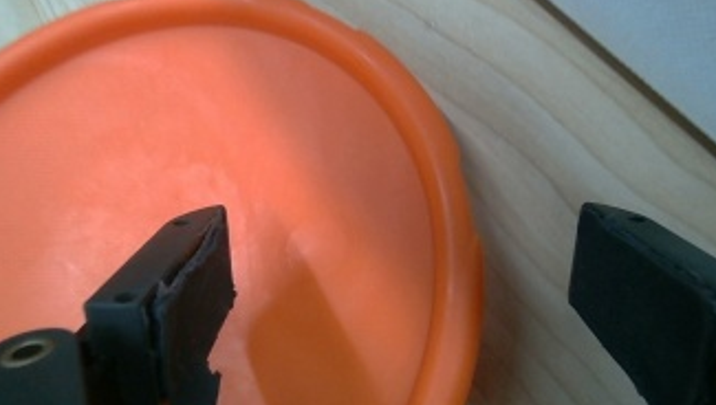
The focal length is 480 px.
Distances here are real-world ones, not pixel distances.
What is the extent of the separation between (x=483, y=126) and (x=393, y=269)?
51 millimetres

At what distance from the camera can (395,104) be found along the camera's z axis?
10.5cm

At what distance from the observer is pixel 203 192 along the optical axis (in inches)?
4.32

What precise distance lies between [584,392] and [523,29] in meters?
0.09

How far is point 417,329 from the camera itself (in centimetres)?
9.0

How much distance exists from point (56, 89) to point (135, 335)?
106mm

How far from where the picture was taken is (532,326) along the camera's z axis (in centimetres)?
10.5

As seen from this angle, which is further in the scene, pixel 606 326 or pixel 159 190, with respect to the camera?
pixel 159 190

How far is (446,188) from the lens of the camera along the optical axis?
0.09m

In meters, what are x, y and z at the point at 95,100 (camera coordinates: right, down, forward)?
(-0.072, -0.028, 0.131)

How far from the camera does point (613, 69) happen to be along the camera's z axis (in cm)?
12.3

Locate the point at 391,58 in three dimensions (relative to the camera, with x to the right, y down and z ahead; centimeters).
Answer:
(0.8, -3.4, 11.2)

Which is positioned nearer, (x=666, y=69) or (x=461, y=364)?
(x=461, y=364)

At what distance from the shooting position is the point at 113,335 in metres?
0.06

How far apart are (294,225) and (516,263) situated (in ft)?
0.17

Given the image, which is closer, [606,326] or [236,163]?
[606,326]

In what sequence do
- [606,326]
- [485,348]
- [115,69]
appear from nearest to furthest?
[606,326]
[485,348]
[115,69]

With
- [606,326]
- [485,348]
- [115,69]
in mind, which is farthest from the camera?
[115,69]

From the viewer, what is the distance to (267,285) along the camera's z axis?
0.10 m

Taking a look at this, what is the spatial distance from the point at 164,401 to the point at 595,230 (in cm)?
7.3

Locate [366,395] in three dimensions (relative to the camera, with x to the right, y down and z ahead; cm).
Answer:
(0.2, 3.5, 8.8)

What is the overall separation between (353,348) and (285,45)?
0.262ft

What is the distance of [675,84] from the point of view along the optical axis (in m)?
0.11
